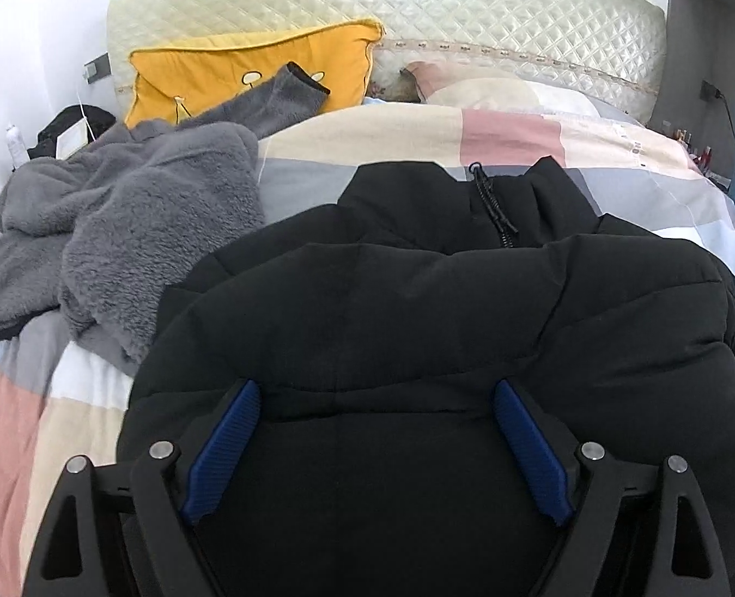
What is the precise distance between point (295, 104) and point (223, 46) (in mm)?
317

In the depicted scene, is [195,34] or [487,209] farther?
[195,34]

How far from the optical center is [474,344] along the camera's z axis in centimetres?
11.9

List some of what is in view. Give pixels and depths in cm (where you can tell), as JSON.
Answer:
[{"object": "grey fleece garment", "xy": [122, 227], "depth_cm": 20.9}, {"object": "quilted headboard", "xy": [432, 4]}, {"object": "yellow pillow", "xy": [247, 68], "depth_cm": 57.3}, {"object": "black puffer jacket", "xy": [432, 325], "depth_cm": 11.9}, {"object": "checked bedspread", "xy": [7, 412]}]

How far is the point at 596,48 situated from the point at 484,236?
0.956 m

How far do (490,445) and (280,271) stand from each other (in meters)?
0.101

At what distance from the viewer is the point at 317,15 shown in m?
0.585

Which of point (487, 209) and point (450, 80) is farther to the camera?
point (450, 80)

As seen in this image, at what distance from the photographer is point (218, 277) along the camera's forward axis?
18.4 cm

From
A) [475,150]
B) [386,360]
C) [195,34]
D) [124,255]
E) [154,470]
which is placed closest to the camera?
[154,470]

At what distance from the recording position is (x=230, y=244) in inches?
7.91

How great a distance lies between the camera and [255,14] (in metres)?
0.566

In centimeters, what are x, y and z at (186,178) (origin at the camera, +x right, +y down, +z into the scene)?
(-16.3, -10.7, 25.5)

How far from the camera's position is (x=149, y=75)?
54.5 cm

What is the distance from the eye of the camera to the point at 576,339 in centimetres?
11.4

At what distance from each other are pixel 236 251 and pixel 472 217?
0.161 meters

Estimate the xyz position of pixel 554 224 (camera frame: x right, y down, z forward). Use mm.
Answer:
(140, -55, 219)

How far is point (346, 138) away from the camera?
0.397 meters
